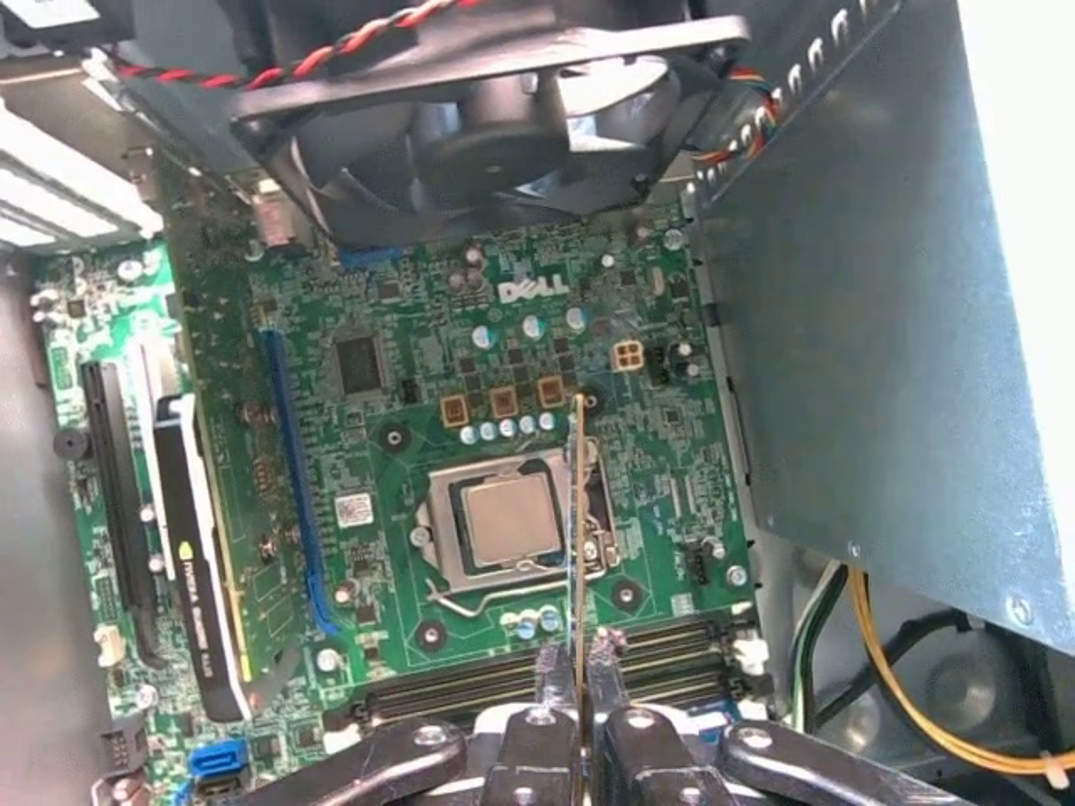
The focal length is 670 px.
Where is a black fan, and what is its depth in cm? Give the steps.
Position in the image: (509, 113)
Endpoints: (253, 152), (719, 81)
Apparent size = √((719 - 253)² + (152 - 81)²) = 471 px
Physical size ≈ 9.1 cm
Depth = focal length · physical size / apparent size = 670 · 9.1 / 471 = 12.9 cm
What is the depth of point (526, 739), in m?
0.104
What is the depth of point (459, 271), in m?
0.248
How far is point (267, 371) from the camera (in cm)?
23.2
